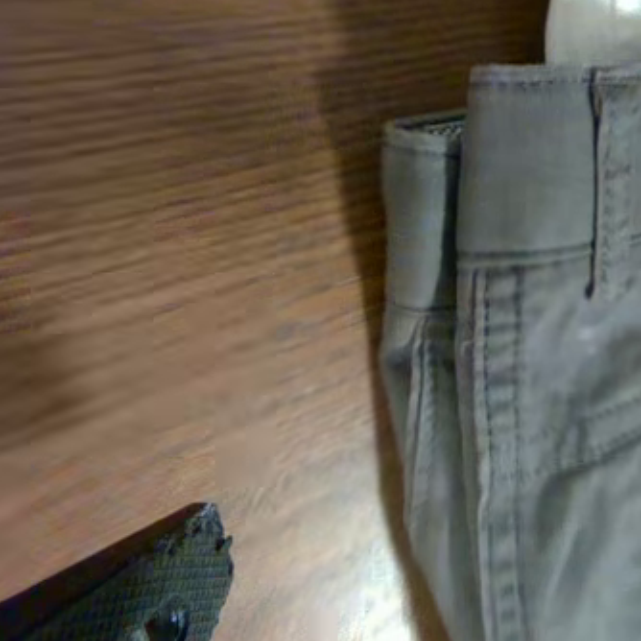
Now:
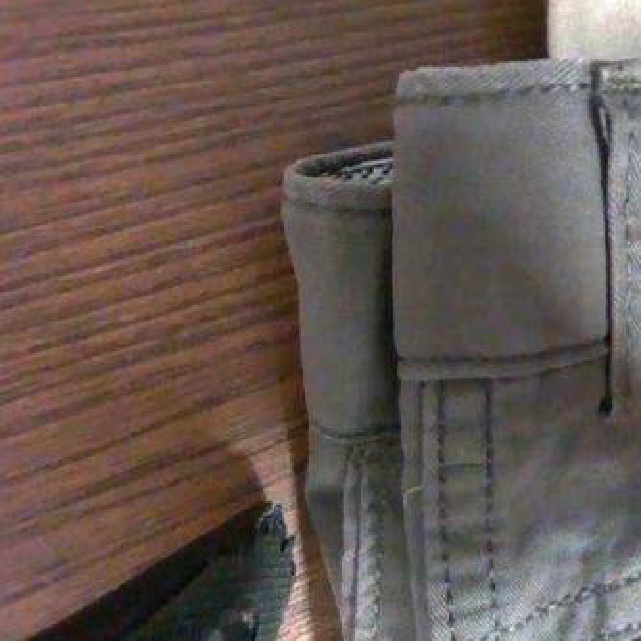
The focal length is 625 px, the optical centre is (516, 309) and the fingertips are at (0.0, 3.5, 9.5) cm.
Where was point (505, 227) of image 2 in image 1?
[536, 166]
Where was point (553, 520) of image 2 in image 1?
[554, 368]
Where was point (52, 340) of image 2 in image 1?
[220, 239]
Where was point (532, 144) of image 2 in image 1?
[554, 115]
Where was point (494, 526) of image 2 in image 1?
[519, 367]
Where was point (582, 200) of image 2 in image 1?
[582, 151]
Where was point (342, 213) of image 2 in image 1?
[428, 156]
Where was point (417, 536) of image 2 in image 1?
[467, 375]
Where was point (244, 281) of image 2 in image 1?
[342, 205]
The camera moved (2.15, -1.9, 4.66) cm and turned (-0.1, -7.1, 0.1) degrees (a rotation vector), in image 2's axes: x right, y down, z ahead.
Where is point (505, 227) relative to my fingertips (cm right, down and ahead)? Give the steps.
In image 1: (536, 166)
Lens distortion: small
Corrected for the turn = (536, 166) rotated by (0.1, 7.1, -0.1) degrees = (614, 163)
Shift in x = 614 - 505 = 109 px
Pixels from centre = 614 - 516 = 98 px
Depth = (focal length · move right - pixels from centre · move ahead) / shift = (625 · 2.15 - 98 · 4.66) / 109 = (1343.75 - 456.68) / 109 = 887.07 / 109 = 8.1 cm
Right of the camera = (x - centre x) · depth / focal length = (505 - 516) · 8.1 / 625 = -0.1 cm
Down from the camera = (y - centre y) · depth / focal length = (227 - 309) · 8.1 / 625 = -1.1 cm
Offset = (right, down, depth) - fingertips = (-0.1, -1.1, 8.1) - (0.0, 3.5, 9.5) = (-0.1, -4.6, -1.4) cm
If I closed now, would that point be between the fingertips? no
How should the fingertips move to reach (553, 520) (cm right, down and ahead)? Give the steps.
In image 1: (554, 368)
Lens distortion: small
Corrected for the turn = (554, 368) rotated by (0.1, 7.1, -0.1) degrees = (633, 368)
Shift in y = 368 - 520 = -152 px
Pixels from centre = 368 - 309 = 59 px
Depth = (focal length · move down - pixels from centre · move ahead) / shift = (625 · (-1.9) - 59 · 4.66) / (-152) = (-1187.5 - 274.94) / (-152) = -1462.44 / (-152) = 9.6 cm
Right of the camera = (x - centre x) · depth / focal length = (553 - 516) · 9.6 / 625 = 0.6 cm
Down from the camera = (y - centre y) · depth / focal length = (520 - 309) · 9.6 / 625 = 3.2 cm
Offset = (right, down, depth) - fingertips = (0.6, 3.2, 9.6) - (0.0, 3.5, 9.5) = (0.6, -0.3, 0.1) cm
If I closed now, would that point be between the fingertips? yes
